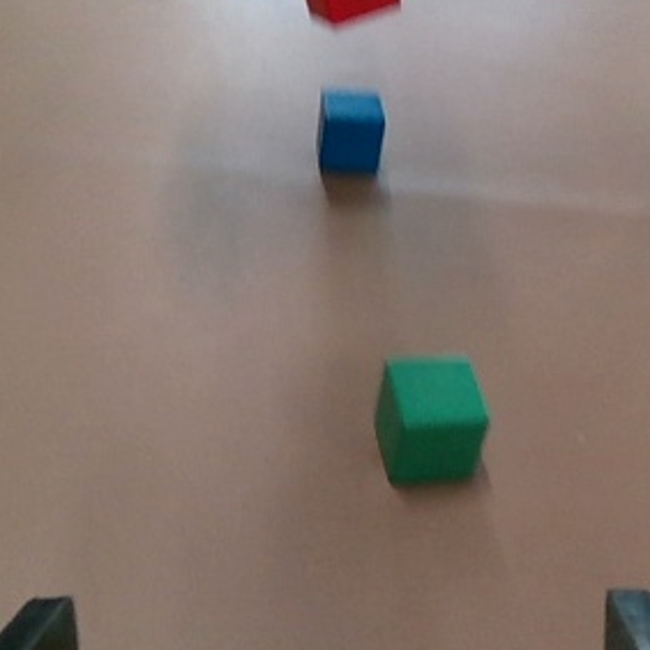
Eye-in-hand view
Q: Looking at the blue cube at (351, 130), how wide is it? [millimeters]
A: 52 millimeters or so.
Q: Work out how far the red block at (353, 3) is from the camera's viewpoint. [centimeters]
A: 58.3 centimeters from the camera.
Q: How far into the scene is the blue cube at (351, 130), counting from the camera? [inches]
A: 28.3 inches from the camera.
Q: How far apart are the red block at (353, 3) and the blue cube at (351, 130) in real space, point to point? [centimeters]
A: Best guess: 14.9 centimeters.
